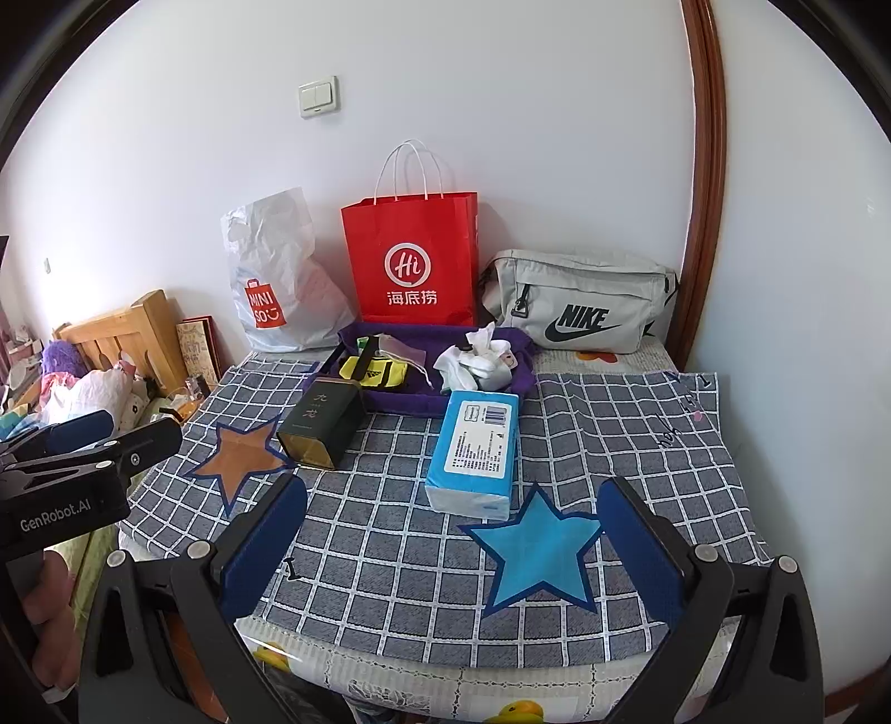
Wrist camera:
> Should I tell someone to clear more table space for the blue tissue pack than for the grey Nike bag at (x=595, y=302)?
no
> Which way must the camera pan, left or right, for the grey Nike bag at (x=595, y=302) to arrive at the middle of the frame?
right
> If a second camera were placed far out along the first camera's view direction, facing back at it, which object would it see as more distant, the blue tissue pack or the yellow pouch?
the blue tissue pack
